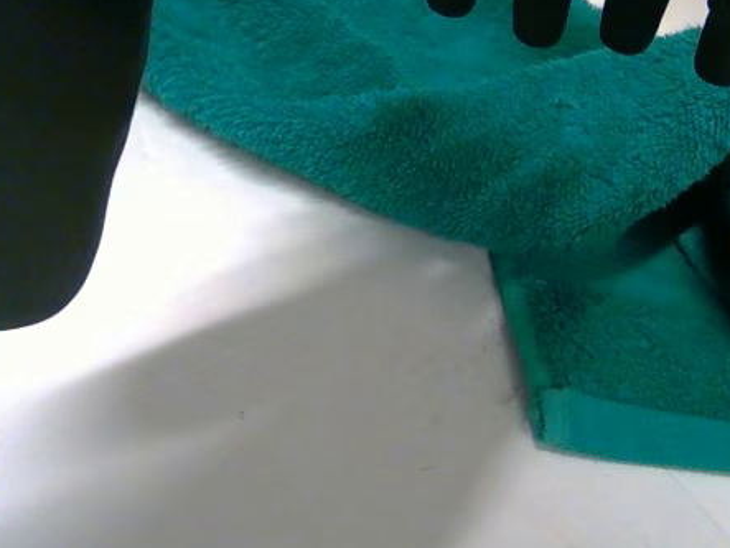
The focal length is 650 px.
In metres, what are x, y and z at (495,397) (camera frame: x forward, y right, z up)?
(0.186, 0.038, -0.036)

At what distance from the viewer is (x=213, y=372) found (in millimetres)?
167

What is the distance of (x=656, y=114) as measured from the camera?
21.1 centimetres

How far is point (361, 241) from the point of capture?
0.204m

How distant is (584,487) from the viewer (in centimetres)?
17.8

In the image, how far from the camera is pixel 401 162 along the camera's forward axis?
0.205 meters

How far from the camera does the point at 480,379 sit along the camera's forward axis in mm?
189

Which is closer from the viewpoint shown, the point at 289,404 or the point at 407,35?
the point at 289,404

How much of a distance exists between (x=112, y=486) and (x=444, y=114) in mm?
145

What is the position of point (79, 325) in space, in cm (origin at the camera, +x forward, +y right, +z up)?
(16.5, -6.9, -1.3)

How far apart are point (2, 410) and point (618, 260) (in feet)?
0.682

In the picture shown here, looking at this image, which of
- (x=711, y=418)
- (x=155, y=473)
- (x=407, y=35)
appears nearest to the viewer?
(x=155, y=473)

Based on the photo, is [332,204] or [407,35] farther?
[407,35]

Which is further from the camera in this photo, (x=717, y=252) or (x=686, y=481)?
(x=717, y=252)

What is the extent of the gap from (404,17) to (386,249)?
151mm

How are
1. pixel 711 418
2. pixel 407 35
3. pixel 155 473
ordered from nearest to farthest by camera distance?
pixel 155 473 < pixel 711 418 < pixel 407 35

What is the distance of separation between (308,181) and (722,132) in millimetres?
137

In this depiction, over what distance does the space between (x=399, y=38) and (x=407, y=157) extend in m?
0.114

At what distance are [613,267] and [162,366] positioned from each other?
16.7 centimetres

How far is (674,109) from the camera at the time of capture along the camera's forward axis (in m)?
0.208

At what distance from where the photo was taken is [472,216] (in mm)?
209

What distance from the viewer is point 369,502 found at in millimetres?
160

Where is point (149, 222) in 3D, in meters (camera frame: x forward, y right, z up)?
(0.185, -0.059, 0.014)
